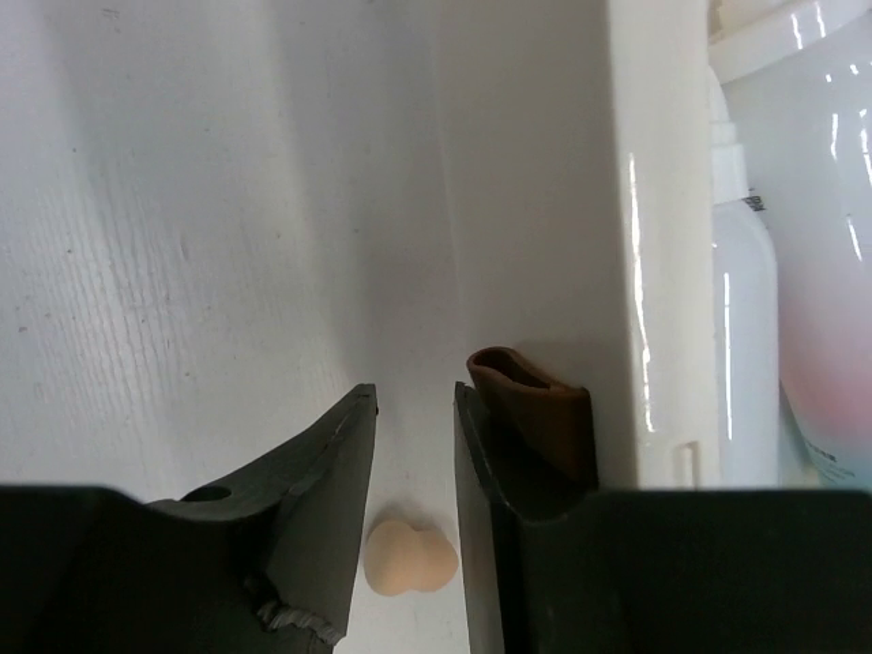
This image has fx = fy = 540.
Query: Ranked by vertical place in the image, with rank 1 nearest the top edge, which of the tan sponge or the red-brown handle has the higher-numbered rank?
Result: the tan sponge
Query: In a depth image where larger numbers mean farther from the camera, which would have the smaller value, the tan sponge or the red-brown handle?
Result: the red-brown handle
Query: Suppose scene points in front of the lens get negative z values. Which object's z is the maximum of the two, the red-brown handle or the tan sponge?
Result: the red-brown handle
